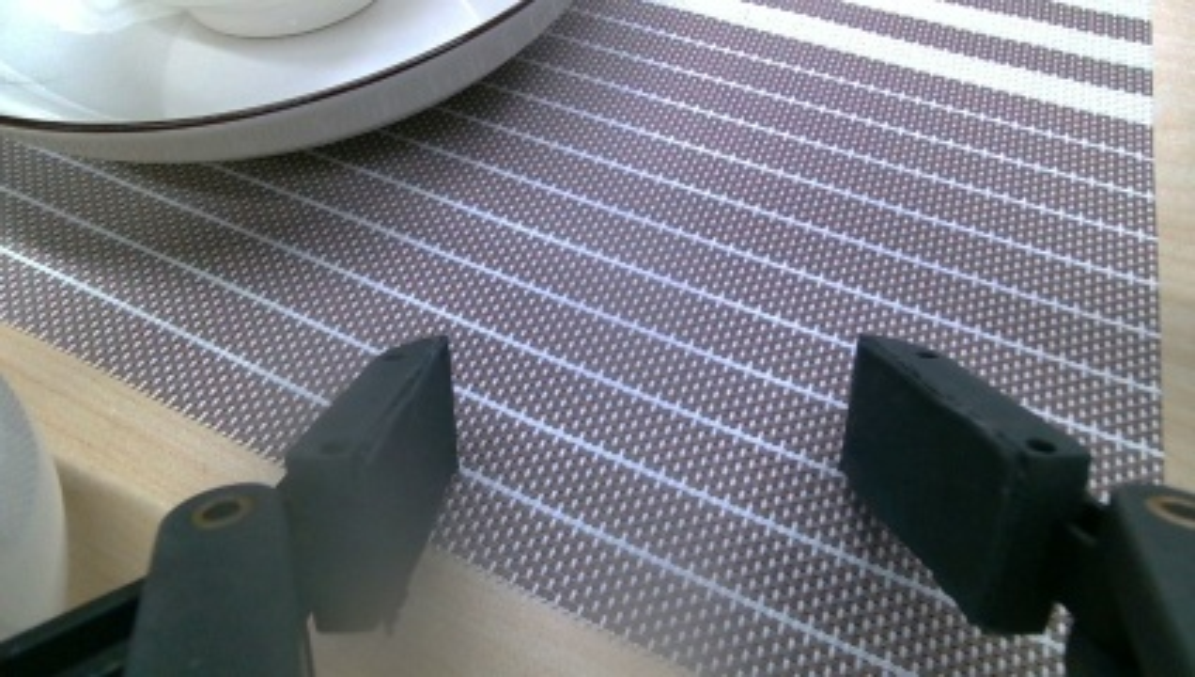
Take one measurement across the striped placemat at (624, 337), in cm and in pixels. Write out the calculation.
Real span ≈ 21.7 cm
Edges: (43, 337), (1156, 337)
Span in pixels = 1156 − 43 = 1113 px
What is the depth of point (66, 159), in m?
0.146
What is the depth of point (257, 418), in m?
0.111
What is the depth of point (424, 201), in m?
0.137
